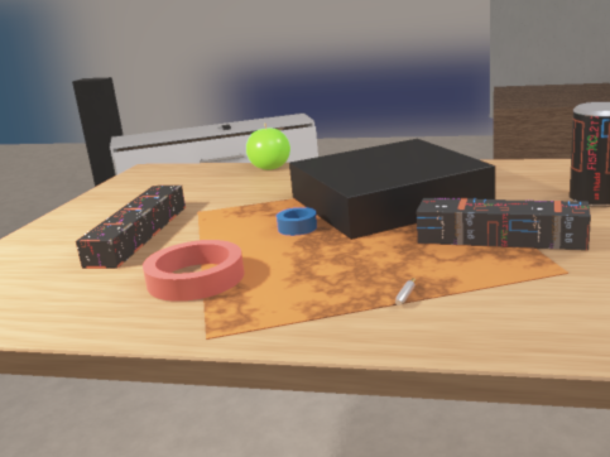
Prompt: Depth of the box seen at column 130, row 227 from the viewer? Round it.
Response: The box seen at column 130, row 227 has a depth from the camera of 79 cm.

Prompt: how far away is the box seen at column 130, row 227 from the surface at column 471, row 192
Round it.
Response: The straight-line distance between the surface at column 471, row 192 and the box seen at column 130, row 227 is 42 cm.

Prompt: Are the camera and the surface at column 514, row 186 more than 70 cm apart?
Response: Yes.

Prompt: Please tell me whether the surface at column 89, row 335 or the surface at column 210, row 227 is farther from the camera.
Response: From the camera's viewpoint, the farther of the surface at column 89, row 335 and the surface at column 210, row 227 is the surface at column 210, row 227.

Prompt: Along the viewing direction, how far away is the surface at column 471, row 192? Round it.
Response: The surface at column 471, row 192 sits 81 cm from the camera.

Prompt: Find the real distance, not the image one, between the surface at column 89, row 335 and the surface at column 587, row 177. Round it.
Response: A straight line from the surface at column 89, row 335 to the surface at column 587, row 177 would be 59 cm long.

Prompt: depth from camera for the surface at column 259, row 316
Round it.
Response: In camera coordinates, the surface at column 259, row 316 has a depth of 61 cm.

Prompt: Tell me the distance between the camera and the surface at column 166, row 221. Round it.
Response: The z-distance from the camera to the surface at column 166, row 221 is 88 cm.

